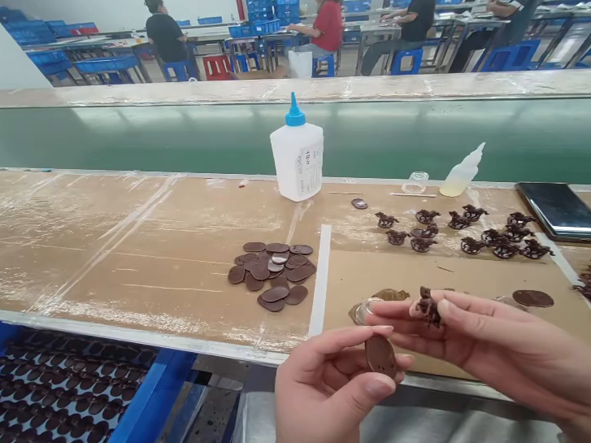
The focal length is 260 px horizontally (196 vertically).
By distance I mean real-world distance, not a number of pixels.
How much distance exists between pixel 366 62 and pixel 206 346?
439.4 centimetres

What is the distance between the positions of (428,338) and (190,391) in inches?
17.07

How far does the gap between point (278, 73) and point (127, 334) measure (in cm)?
361.5

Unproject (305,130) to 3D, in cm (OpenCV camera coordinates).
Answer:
(1.3, -16.4, 37.5)

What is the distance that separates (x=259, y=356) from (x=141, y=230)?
335 millimetres

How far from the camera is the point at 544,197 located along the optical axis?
0.44 meters

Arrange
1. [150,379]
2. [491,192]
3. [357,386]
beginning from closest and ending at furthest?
[357,386], [150,379], [491,192]

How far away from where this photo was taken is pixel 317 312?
295 mm

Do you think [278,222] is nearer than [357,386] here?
No

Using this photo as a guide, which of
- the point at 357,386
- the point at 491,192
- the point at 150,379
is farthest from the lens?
the point at 491,192

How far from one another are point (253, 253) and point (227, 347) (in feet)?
0.53

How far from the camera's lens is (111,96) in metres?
1.22

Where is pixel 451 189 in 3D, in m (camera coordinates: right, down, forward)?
(0.270, -0.071, 0.465)

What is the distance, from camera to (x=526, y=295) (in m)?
0.26

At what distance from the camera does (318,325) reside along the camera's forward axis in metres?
0.28

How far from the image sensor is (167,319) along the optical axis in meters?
0.30

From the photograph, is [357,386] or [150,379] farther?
[150,379]

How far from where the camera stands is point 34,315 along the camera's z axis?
1.028 ft

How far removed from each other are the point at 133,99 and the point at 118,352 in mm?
1309

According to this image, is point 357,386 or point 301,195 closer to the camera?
point 357,386

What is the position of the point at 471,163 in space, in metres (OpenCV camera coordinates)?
(0.267, -0.116, 0.414)

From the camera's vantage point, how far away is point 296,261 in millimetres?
353

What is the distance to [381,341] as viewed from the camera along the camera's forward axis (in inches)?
6.57
